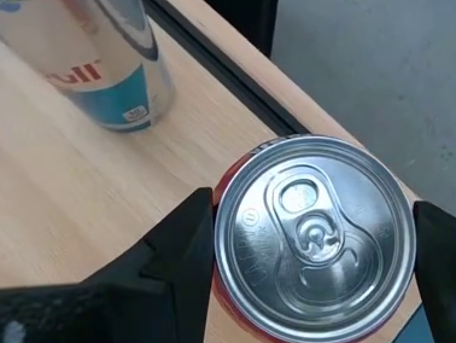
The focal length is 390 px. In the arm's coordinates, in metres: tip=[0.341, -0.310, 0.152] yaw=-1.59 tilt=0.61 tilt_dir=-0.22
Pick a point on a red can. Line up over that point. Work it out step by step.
Red can: pixel (314, 240)
Where the gripper would land: (319, 218)
Offset right in the picture ≈ -0.005 m
Offset up in the picture ≈ -0.006 m
Picture right, in the arm's axes = (cos(yaw), sin(yaw)) = (cos(-1.59), sin(-1.59)) = (-0.019, -1.000)
Picture up, in the arm's axes = (-sin(yaw), cos(yaw)) = (1.000, -0.019)
Move = offset right * picture right + offset up * picture up = -0.005 * (-0.019, -1.000) + (-0.006) * (1.000, -0.019) = (-0.006, 0.005) m
Goal = tip + move = (0.341, -0.310) + (-0.006, 0.005) = (0.335, -0.305) m
Distance to move = sqrt((-0.006)^2 + 0.005^2) = 0.008 m
Lined up to begin with (within 0.02 m)? 0.008 < 0.02, so yes
